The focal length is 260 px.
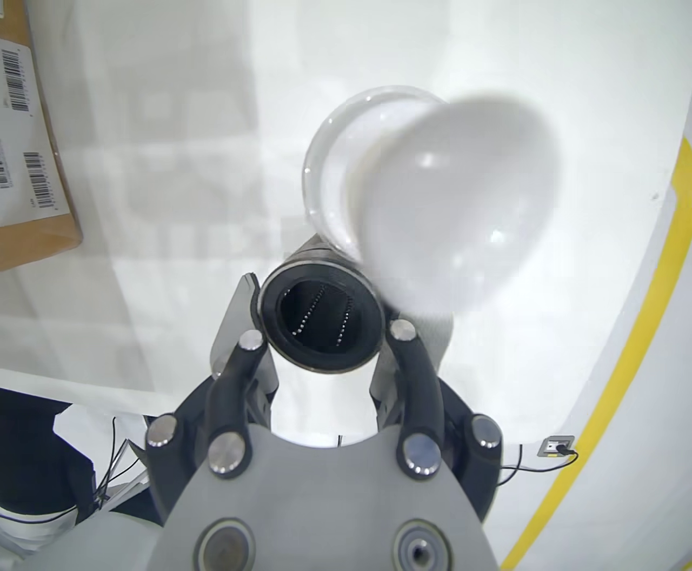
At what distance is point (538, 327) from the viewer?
0.550ft

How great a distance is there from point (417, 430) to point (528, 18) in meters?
0.181

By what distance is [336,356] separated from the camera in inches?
4.07

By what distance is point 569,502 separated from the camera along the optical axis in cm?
105.0

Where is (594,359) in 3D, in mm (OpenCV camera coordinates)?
(189, 64, 173)

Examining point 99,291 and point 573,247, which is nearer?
point 573,247

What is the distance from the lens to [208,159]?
0.483ft

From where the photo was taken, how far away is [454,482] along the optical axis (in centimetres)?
5.4

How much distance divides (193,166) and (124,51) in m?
0.070

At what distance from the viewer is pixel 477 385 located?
0.190 m

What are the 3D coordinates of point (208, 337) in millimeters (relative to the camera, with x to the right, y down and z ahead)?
(-99, 50, 197)

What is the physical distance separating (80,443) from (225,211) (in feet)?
6.255

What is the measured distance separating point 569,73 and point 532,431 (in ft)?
0.835

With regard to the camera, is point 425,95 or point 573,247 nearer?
point 425,95

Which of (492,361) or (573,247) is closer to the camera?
(573,247)

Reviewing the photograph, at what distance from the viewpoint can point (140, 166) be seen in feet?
0.497

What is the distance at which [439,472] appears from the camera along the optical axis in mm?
55

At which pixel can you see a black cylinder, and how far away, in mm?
[303,346], 105 mm
